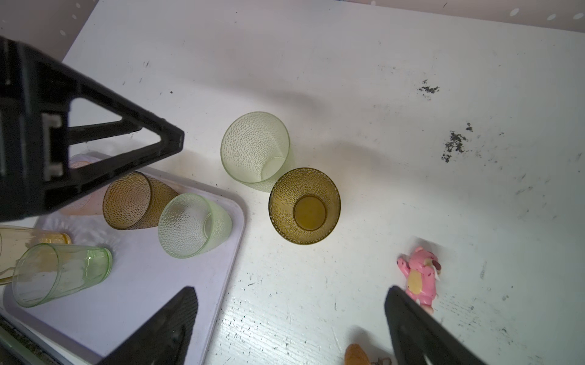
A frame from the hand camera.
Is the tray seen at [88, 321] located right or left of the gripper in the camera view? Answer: left
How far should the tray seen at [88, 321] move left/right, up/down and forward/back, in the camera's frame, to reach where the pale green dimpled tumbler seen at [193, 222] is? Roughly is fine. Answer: 173 millimeters right / 149 millimeters up / 13 millimeters back
